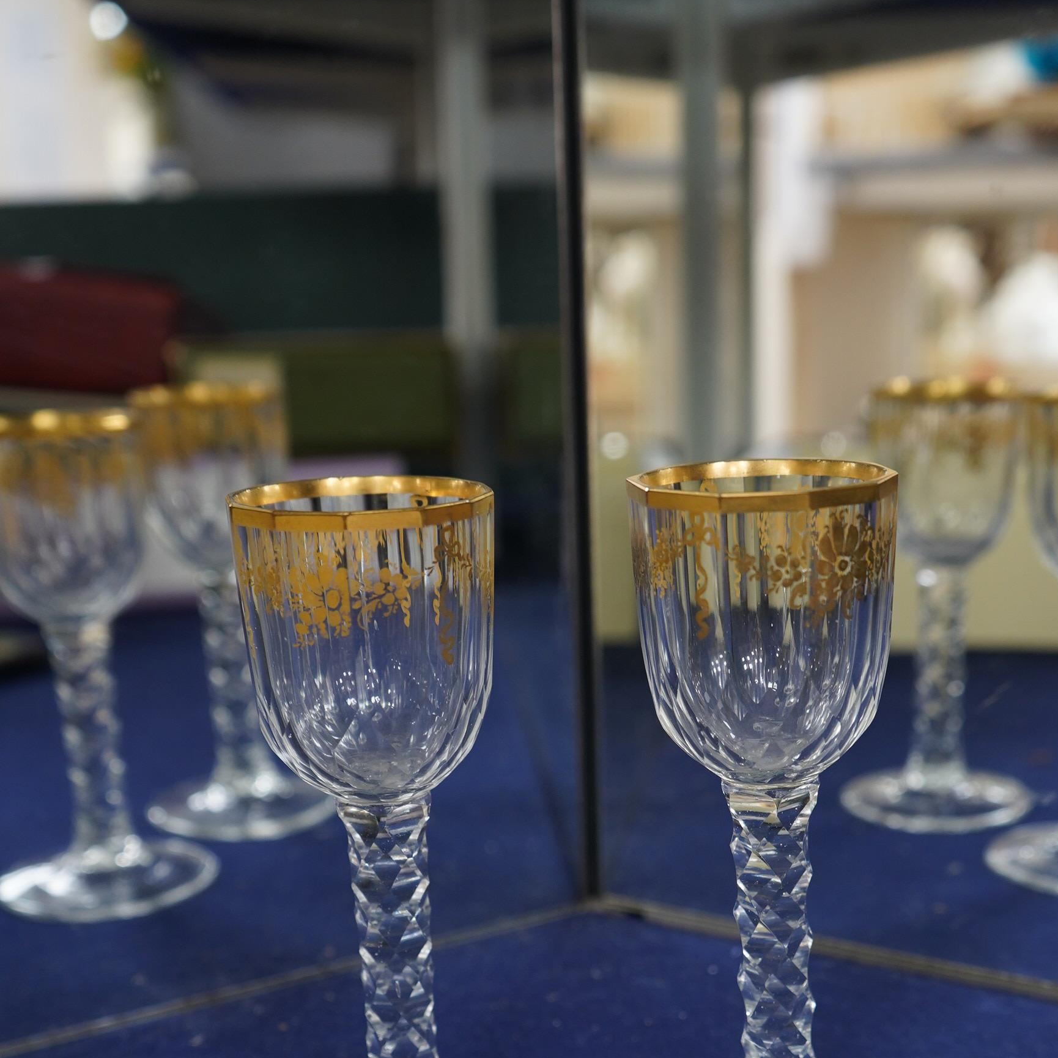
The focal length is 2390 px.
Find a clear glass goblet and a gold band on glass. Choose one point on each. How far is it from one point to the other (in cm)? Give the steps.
Clear glass goblet: pixel (767, 742), depth ≈ 44.8 cm
Gold band on glass: pixel (765, 499), depth ≈ 42.3 cm
Difference across the image ≈ 4.3 cm
Depth difference = 44.8 - 42.3 = 2.5 cm
Straight-line distance = √(difference across the image² + depth difference²) = √(4.3² + 2.5²) = 5.0 cm
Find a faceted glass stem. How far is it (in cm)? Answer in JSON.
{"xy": [775, 976], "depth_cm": 47.3}
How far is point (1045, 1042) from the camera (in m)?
0.534
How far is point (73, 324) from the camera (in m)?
0.649
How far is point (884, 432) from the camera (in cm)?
58.1
